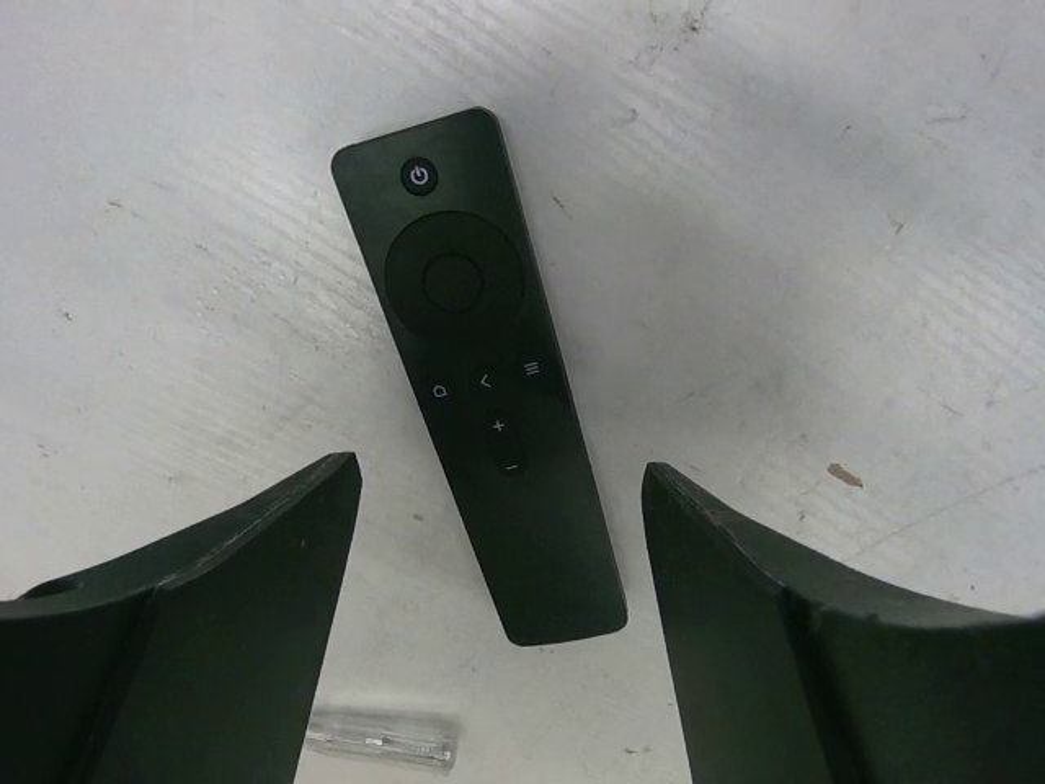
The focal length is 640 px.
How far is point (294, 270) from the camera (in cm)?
16.2
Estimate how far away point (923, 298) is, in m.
0.16
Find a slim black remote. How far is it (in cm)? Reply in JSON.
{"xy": [430, 196], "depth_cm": 14.1}
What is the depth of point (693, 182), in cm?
14.9
